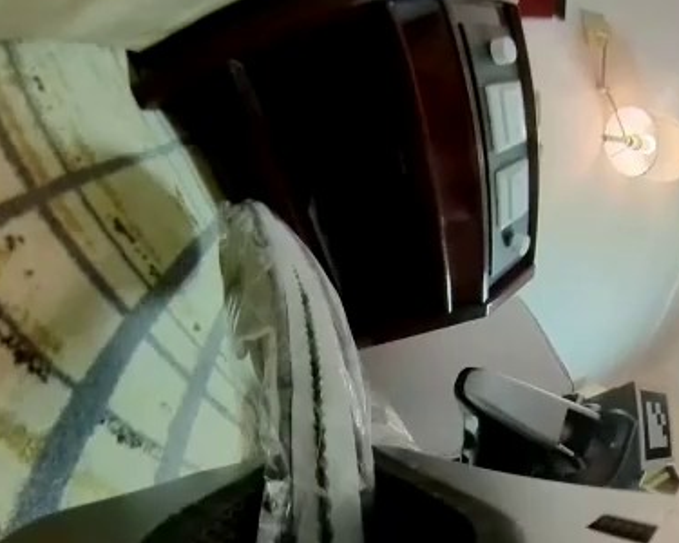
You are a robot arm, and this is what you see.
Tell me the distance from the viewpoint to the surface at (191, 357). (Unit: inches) 9.5 in
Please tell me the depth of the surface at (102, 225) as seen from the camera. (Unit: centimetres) 18.4 cm
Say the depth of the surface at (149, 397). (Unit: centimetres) 17.4 cm
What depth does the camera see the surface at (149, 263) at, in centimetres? 22.8 cm
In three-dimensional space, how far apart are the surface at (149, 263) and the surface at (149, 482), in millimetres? 191 mm
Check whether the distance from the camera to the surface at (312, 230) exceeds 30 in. no
